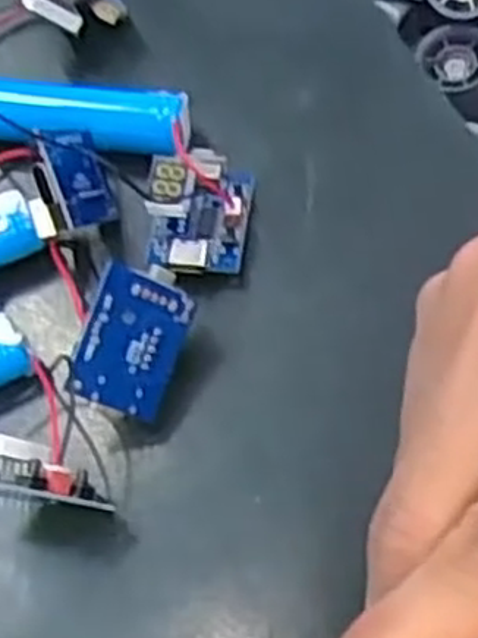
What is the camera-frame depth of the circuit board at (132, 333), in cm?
21.5
